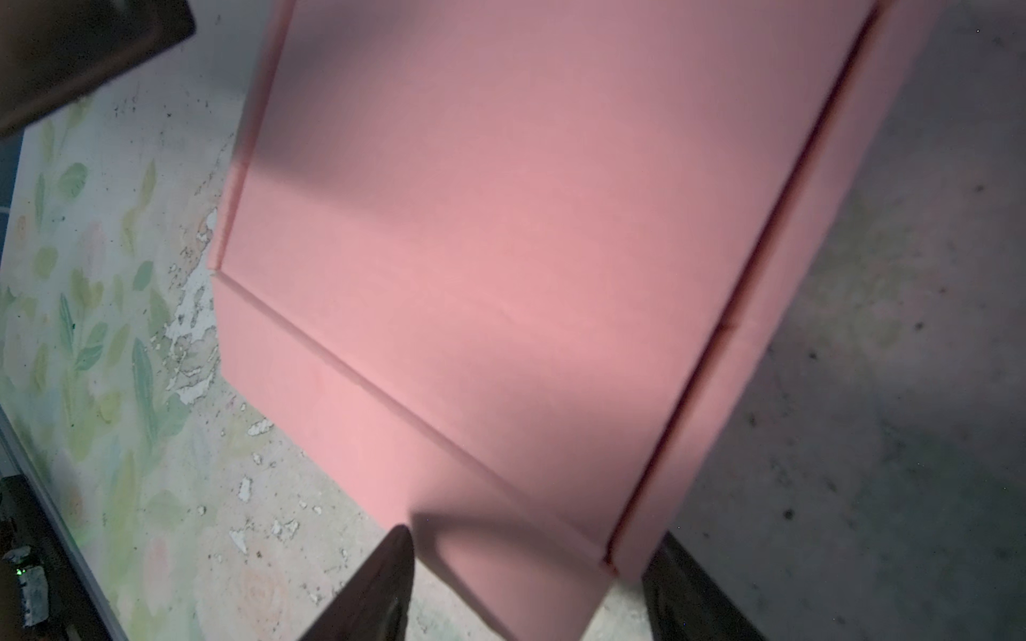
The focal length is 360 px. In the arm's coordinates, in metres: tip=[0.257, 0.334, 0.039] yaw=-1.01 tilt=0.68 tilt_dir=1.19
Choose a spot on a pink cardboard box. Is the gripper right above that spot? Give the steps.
Pink cardboard box: pixel (532, 194)
Going straight down, the gripper lands at: (517, 542)
Error right in the image ≈ 0.014 m
Error up in the image ≈ 0.076 m
Image right, in the arm's axes = (cos(yaw), sin(yaw)) = (cos(-1.01), sin(-1.01)) = (0.532, -0.847)
Image up, in the arm's axes = (-sin(yaw), cos(yaw)) = (0.847, 0.532)
Move = error right × image right + error up × image up = 0.014 × (0.532, -0.847) + 0.076 × (0.847, 0.532) = (0.072, 0.029) m
Target = tip + move = (0.257, 0.334) + (0.072, 0.029) = (0.329, 0.363) m
Distance to move = √(0.072² + 0.029²) = 0.078 m
Lined up (within 0.02 m)? 0.078 ≥ 0.02, so no
